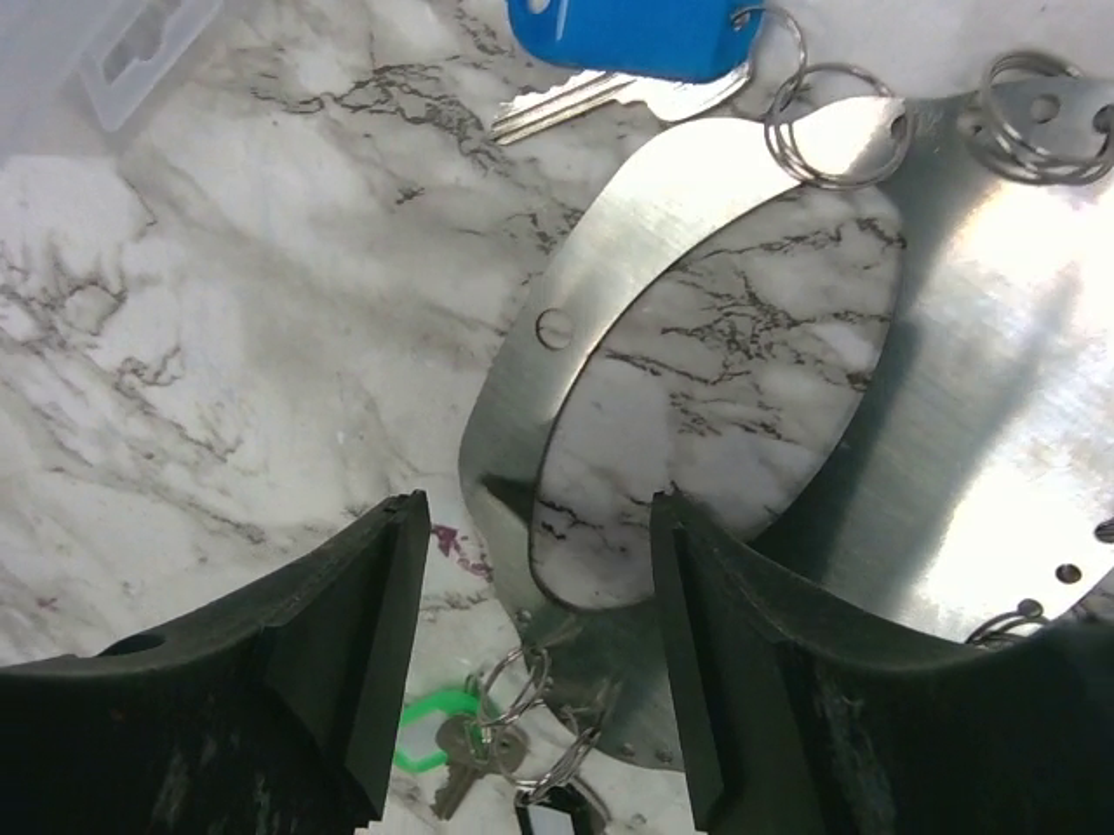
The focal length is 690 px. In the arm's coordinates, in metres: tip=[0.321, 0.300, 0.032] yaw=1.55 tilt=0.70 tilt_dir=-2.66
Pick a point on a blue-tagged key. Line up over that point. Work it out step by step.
Blue-tagged key: pixel (664, 39)
Going straight down, the gripper lands at: (560, 489)
Offset right in the picture: about 0.025 m
Offset up in the picture: about 0.092 m
Picture right, in the arm's axes = (cos(yaw), sin(yaw)) = (cos(1.55), sin(1.55)) = (0.021, 1.000)
Picture up, in the arm's axes = (-sin(yaw), cos(yaw)) = (-1.000, 0.021)
Move = offset right * picture right + offset up * picture up = 0.025 * (0.021, 1.000) + 0.092 * (-1.000, 0.021) = (-0.091, 0.027) m
New position = tip + move = (0.321, 0.300) + (-0.091, 0.027) = (0.230, 0.327) m
Length of the move = sqrt((-0.091)^2 + 0.027^2) = 0.095 m
Already lined up (within 0.02 m)? 0.095 >= 0.02, so no
